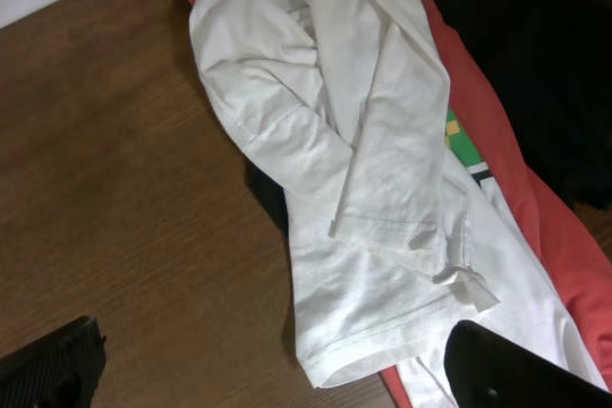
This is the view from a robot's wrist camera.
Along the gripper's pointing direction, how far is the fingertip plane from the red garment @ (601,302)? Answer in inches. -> About 5.5 in.
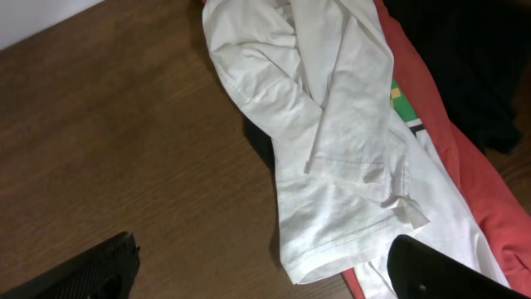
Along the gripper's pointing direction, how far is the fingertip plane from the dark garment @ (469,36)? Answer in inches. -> About 10.2 in.
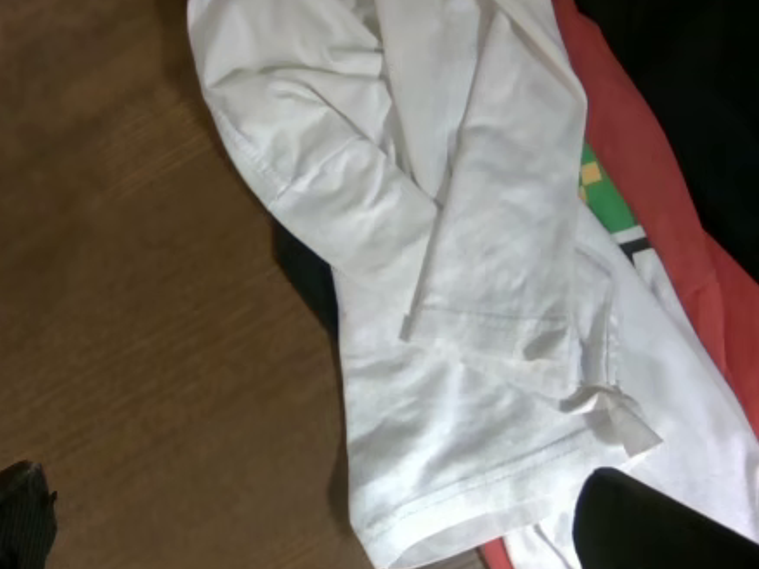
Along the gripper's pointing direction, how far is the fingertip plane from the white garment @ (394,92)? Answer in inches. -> About 8.3 in.
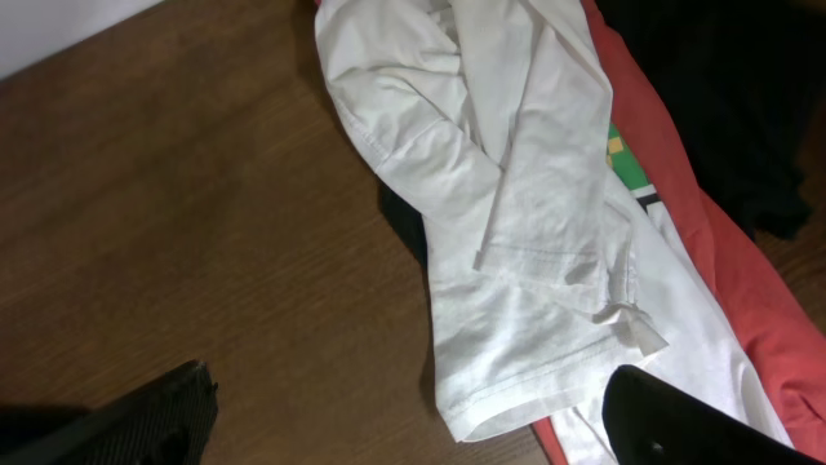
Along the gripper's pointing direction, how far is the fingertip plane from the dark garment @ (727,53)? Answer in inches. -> About 10.2 in.
